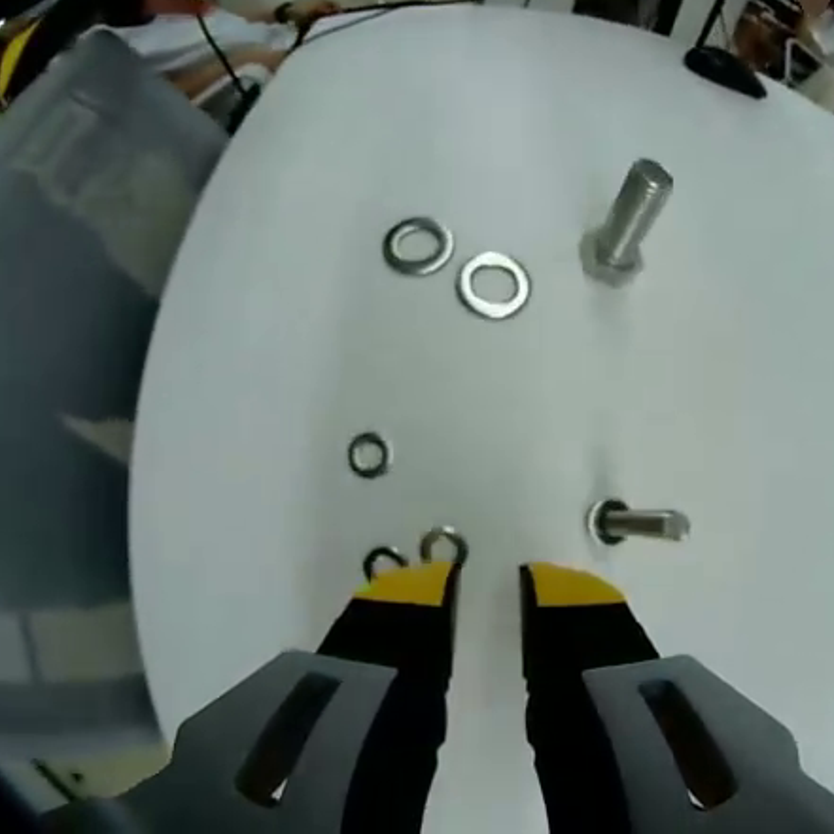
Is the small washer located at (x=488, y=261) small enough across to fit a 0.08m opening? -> Yes.
